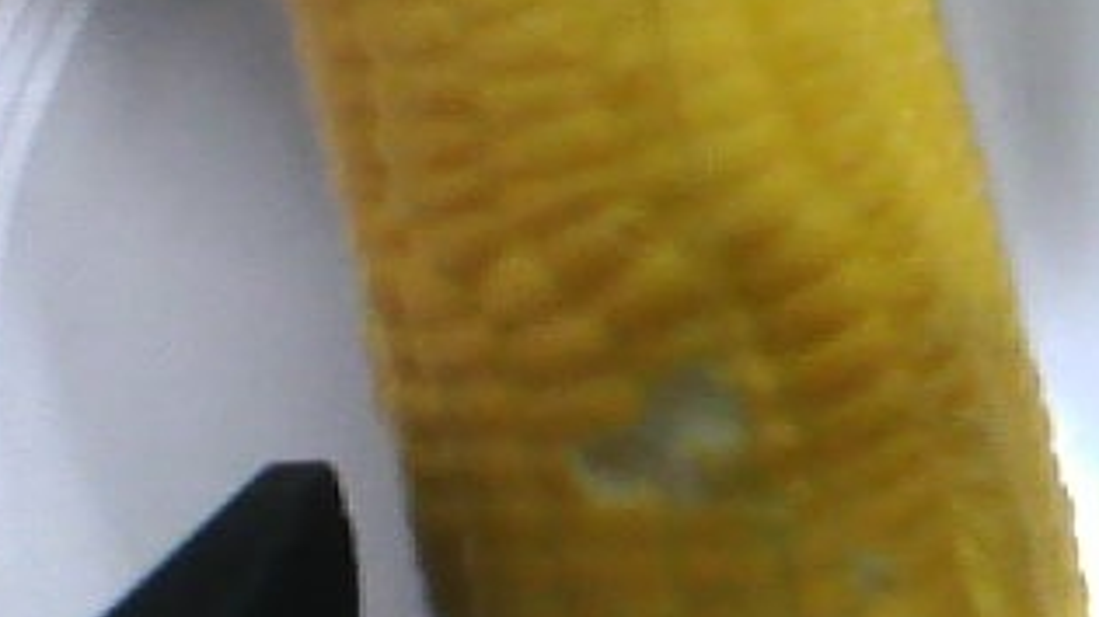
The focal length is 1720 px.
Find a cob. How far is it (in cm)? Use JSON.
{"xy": [709, 395], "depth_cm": 10.0}
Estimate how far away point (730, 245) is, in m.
0.100
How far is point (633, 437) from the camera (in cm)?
10.1
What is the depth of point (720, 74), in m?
0.100
